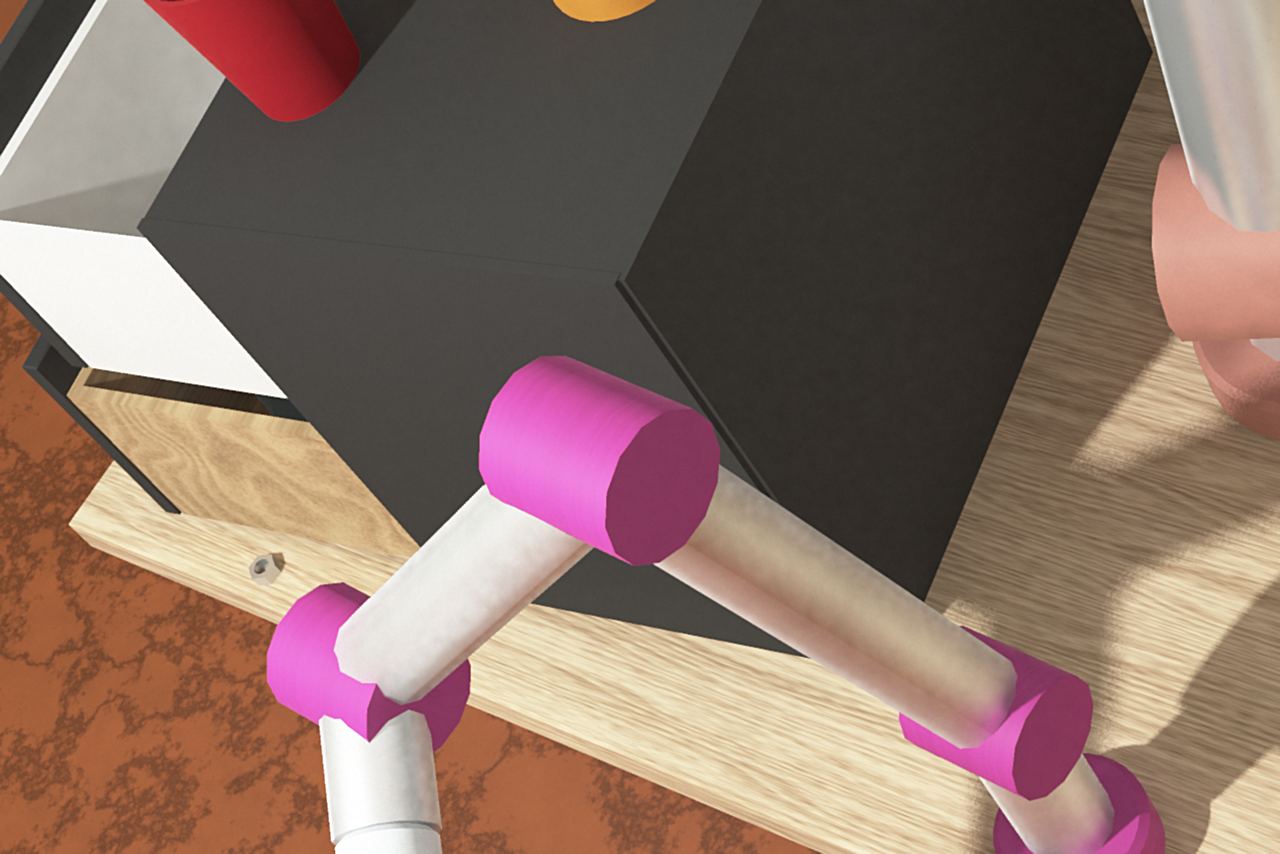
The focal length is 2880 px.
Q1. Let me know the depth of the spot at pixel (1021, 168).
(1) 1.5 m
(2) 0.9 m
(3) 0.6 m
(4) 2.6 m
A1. 1

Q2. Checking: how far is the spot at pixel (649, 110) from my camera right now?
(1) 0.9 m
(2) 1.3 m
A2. 2

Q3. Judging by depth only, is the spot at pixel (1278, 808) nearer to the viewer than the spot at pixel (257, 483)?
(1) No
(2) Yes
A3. 2

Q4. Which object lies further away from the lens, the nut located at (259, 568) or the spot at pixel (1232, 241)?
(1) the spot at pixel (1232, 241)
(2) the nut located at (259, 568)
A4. 2

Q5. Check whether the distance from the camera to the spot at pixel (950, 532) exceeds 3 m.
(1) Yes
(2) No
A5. 2

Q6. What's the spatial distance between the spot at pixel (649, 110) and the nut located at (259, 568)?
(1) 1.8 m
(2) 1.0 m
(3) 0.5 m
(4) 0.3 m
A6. 3

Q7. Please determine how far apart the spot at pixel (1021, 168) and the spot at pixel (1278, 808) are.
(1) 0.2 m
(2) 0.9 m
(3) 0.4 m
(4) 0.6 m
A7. 3

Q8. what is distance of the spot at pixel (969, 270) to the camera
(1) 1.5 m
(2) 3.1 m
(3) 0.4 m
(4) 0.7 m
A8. 1

